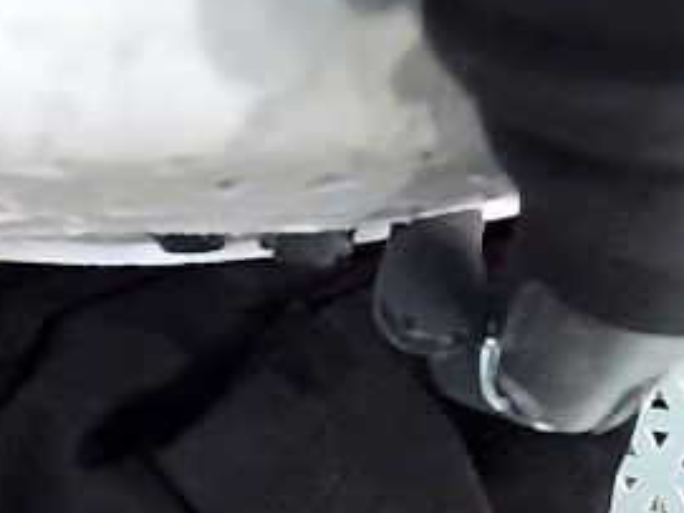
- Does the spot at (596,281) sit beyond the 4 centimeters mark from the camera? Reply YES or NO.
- YES
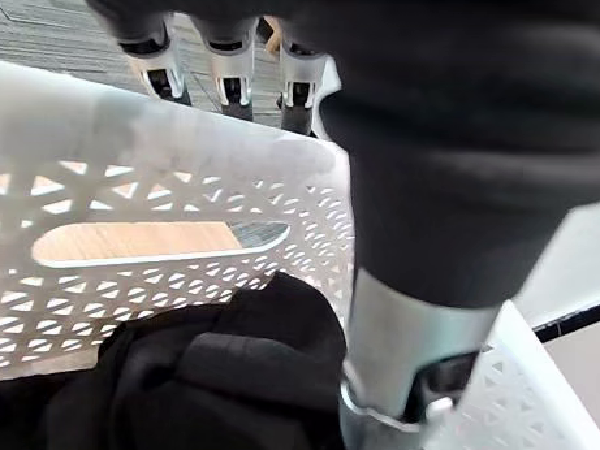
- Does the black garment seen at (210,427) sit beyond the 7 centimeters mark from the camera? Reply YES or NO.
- YES
